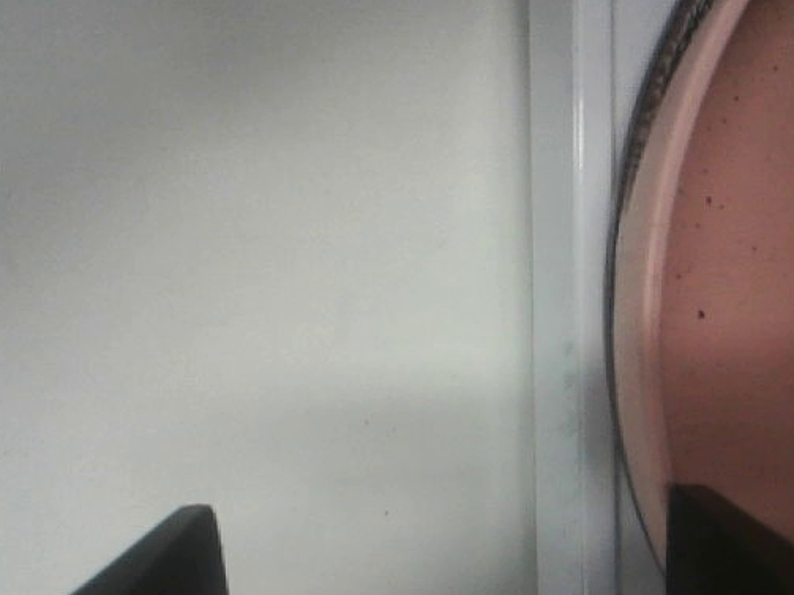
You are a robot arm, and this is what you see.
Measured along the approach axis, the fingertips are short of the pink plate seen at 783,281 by 55 millimeters.
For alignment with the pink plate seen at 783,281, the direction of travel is right.
